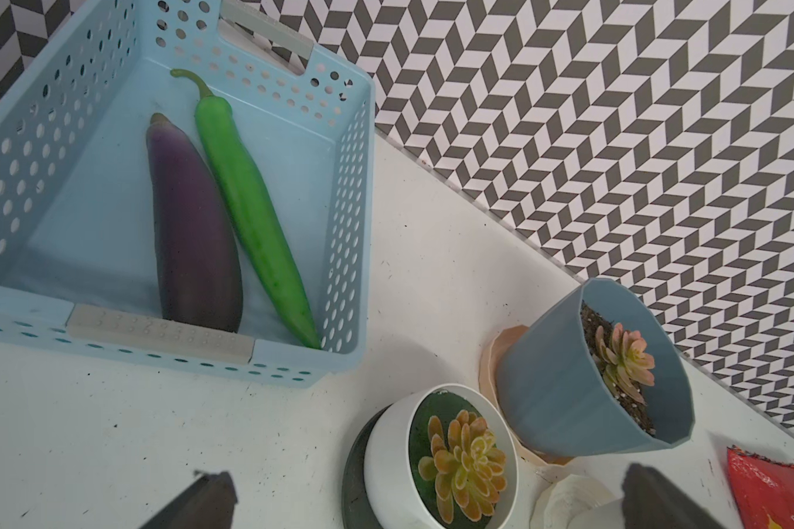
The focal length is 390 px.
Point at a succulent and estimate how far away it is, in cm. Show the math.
Pixel: (465, 463)
Opposite edges: (429, 480), (498, 448)
Apparent size = sqrt((498 - 429)^2 + (480 - 448)^2) = 76 px
True size: about 5.4 cm
Distance from the camera = focal length * true size / apparent size = 390 * 5.4 / 76 = 27.7 cm
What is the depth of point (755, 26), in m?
0.368
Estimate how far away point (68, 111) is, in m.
0.282
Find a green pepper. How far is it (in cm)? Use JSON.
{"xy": [231, 160], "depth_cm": 35.0}
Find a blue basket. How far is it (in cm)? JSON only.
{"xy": [23, 241], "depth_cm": 26.2}
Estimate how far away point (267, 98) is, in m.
0.425
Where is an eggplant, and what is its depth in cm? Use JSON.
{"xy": [196, 246], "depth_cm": 28.4}
